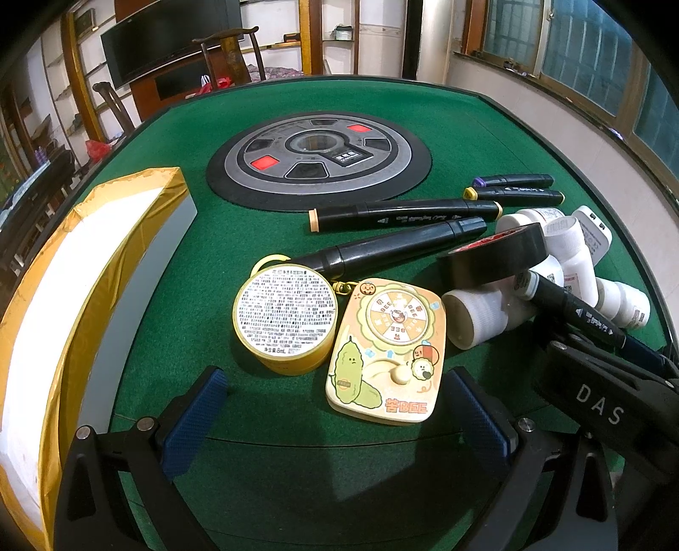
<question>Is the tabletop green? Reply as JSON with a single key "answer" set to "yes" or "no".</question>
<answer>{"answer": "yes"}</answer>
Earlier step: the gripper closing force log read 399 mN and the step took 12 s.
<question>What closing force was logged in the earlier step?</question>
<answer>The logged closing force was 399 mN.</answer>
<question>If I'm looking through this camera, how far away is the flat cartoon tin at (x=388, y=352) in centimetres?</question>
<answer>Approximately 9.9 centimetres.</answer>
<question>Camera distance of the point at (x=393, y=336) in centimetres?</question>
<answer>Approximately 10.3 centimetres.</answer>
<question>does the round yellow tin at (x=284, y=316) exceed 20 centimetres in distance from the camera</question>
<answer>Nope.</answer>
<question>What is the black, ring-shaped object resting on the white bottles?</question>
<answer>A roll of black tape</answer>
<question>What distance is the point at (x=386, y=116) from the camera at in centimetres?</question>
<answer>Approximately 28.7 centimetres.</answer>
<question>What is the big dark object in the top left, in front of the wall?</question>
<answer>A television</answer>
